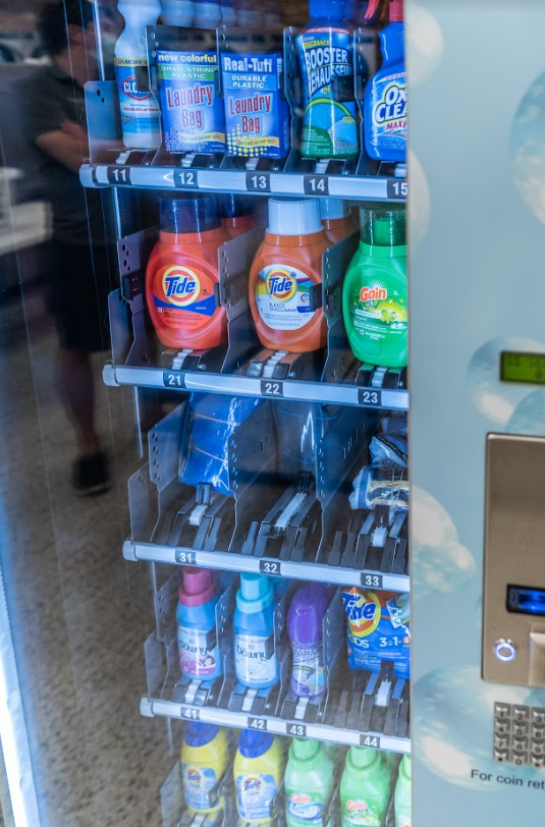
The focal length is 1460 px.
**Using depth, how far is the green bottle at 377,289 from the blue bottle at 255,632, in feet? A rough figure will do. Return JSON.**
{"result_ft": 2}

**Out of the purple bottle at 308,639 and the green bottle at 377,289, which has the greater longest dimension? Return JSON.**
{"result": "green bottle"}

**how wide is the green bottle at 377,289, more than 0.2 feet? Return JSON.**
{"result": true}

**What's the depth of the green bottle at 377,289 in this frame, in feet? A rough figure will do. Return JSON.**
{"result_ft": 7}

